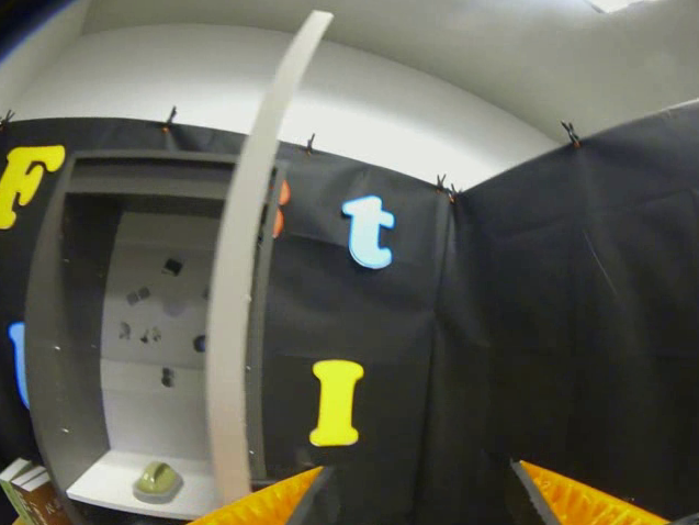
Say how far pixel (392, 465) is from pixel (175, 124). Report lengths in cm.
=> 140.7 centimeters
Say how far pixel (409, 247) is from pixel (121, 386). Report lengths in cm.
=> 98.2 centimeters
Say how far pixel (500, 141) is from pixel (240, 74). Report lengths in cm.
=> 125.6 centimeters
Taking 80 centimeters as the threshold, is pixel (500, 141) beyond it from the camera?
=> yes
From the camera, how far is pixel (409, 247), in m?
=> 1.210 meters
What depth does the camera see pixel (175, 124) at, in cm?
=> 94.3 centimeters
